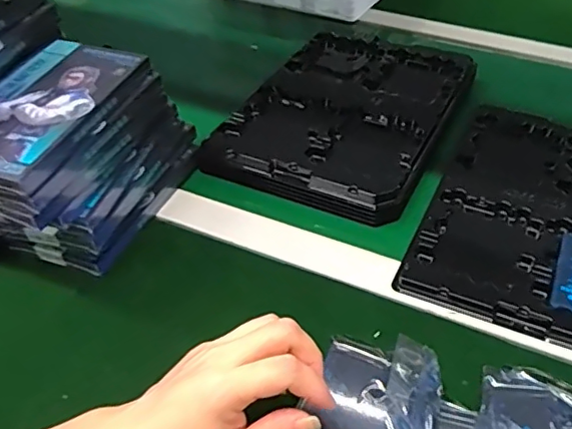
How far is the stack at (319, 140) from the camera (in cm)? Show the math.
Edges: (204, 140), (407, 204)
Physical size ≈ 24.6 cm
Size in the image = √((407 - 204)² + (204 - 140)²) = 213 px
Focal length ≈ 560 px
Depth = focal length × physical size / size in the image = 560 × 24.6 / 213 = 64.7 cm
